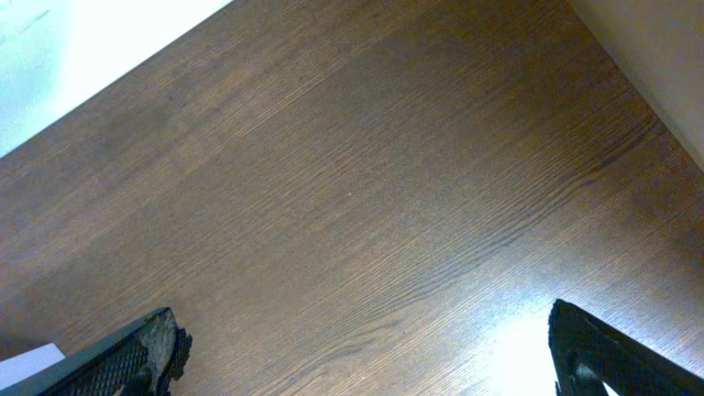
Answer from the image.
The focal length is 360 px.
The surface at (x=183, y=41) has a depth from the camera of 43 cm.
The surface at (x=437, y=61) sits 41 cm from the camera.
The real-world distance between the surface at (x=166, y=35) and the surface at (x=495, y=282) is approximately 47 cm.
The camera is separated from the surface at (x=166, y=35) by 42 cm.
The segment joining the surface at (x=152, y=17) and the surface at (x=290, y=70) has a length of 16 cm.
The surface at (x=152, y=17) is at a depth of 38 cm.
